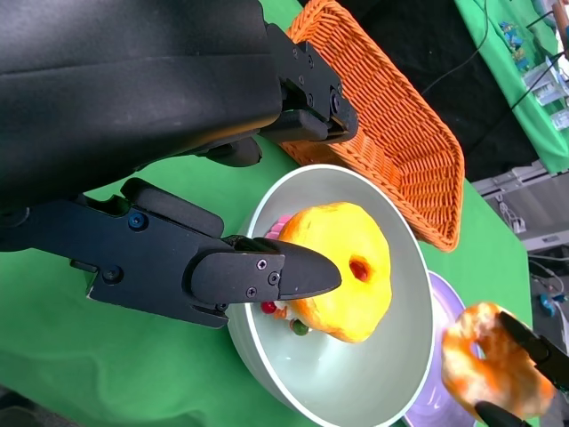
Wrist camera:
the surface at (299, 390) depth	11in.
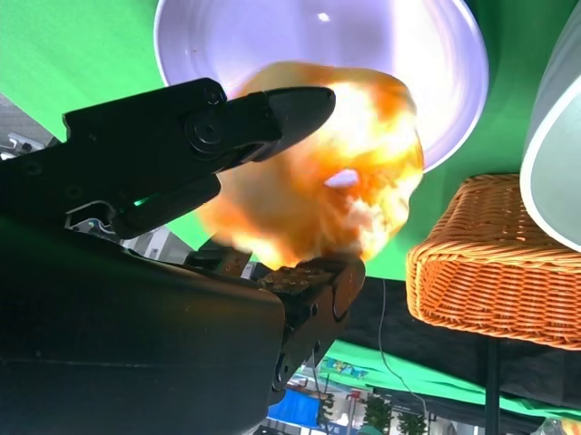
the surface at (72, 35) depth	10in.
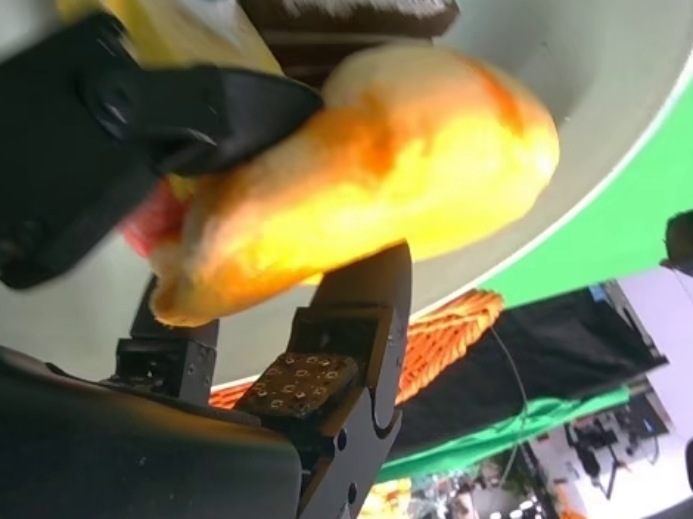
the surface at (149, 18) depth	4in.
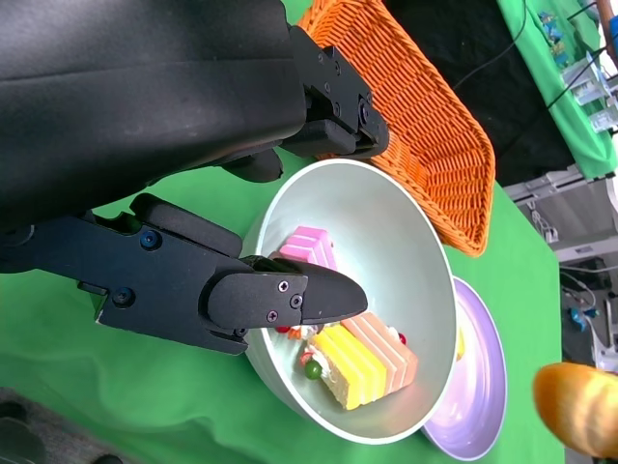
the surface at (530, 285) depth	25in.
